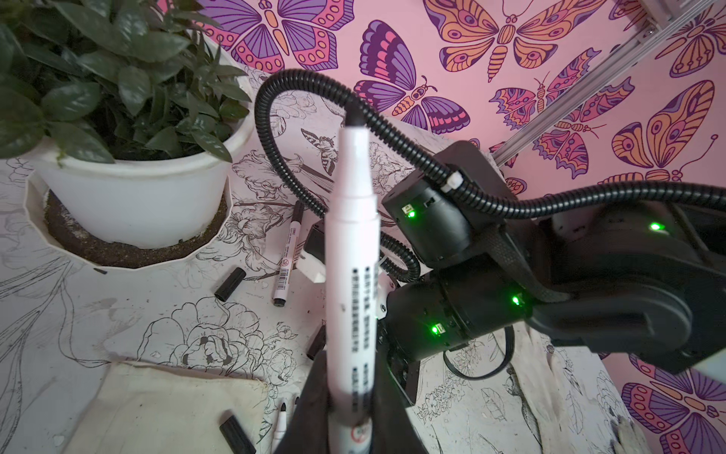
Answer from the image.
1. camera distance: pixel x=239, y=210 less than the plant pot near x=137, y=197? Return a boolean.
false
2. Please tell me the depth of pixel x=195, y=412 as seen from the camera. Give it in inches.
About 8.4 in.
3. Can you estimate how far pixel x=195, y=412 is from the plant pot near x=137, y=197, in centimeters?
17.1 cm or so.
